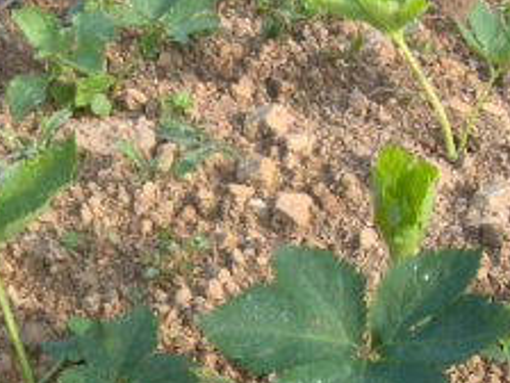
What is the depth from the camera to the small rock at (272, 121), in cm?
87.0
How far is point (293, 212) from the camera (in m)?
0.812
